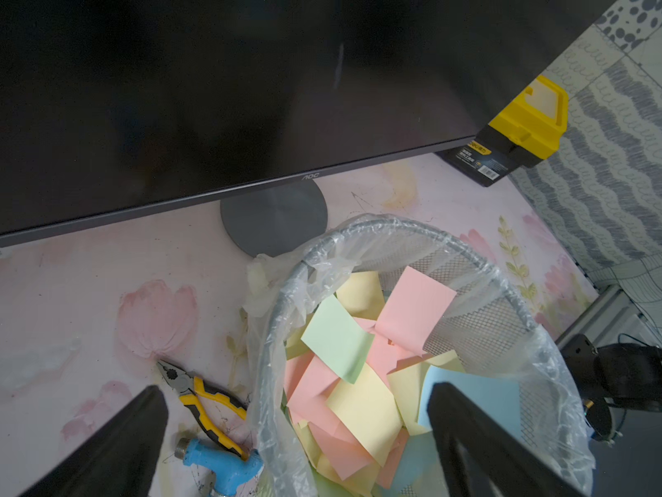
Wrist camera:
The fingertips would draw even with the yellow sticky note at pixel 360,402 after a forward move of 10.5 centimetres.
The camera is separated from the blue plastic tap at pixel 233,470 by 34.1 centimetres.
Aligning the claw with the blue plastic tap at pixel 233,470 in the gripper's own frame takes 8.0 centimetres left and 29.9 centimetres down.
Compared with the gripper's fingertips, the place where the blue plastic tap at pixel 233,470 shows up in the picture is lower.
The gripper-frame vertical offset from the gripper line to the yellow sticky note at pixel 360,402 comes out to 15.2 centimetres down.
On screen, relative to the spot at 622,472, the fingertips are higher.
